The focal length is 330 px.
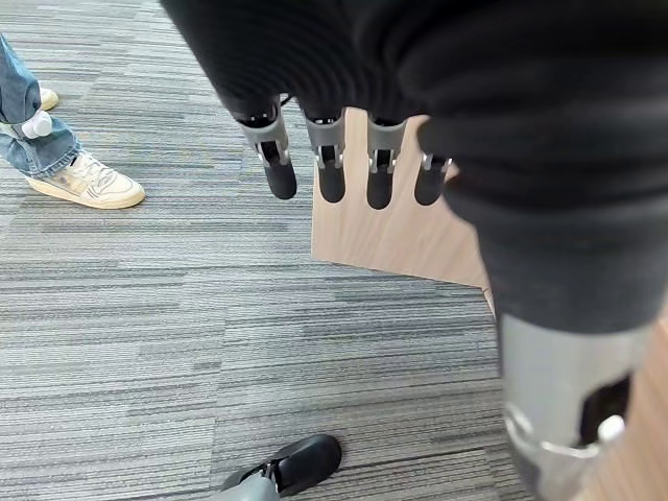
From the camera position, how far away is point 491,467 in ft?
1.761

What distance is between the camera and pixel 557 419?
7.7 cm

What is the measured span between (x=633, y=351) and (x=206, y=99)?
1.152 metres

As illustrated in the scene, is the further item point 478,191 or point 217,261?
point 217,261

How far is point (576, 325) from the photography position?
63 mm

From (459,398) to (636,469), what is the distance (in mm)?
245

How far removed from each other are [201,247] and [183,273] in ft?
0.233

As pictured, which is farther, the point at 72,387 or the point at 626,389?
the point at 72,387

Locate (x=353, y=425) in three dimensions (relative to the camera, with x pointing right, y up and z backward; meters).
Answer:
(0.020, -0.263, -0.552)

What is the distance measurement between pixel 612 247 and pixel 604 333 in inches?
0.75

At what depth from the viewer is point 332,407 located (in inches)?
22.19

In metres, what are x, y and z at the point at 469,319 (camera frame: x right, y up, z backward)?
(0.263, -0.104, -0.673)

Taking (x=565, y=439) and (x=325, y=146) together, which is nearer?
(x=565, y=439)

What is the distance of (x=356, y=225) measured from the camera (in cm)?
58.3

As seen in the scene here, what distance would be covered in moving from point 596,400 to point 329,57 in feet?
0.305

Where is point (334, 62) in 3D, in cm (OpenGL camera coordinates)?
(-0.1, 4.3, -6.8)

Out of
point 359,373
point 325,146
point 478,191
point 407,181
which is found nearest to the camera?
point 478,191

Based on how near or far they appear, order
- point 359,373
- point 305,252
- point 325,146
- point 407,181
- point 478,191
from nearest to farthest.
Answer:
1. point 478,191
2. point 325,146
3. point 407,181
4. point 359,373
5. point 305,252

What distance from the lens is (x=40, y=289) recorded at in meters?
0.620

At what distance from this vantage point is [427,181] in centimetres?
16.0

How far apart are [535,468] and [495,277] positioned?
0.193ft

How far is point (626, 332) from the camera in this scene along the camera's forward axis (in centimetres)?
6.3

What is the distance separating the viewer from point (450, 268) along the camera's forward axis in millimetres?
644
